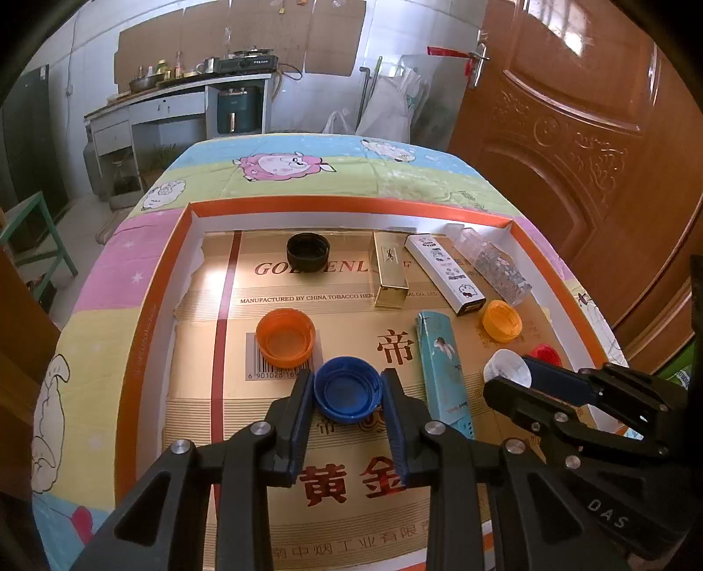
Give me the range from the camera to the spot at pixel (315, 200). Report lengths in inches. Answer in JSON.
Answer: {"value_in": 7.5}
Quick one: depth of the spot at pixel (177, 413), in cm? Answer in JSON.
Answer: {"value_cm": 10.6}
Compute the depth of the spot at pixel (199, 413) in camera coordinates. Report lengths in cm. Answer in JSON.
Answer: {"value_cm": 10.9}
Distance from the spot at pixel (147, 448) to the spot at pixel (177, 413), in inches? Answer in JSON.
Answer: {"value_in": 1.0}
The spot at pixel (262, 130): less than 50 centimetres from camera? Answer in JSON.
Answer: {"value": false}
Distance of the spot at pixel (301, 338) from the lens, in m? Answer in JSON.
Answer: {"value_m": 0.138}
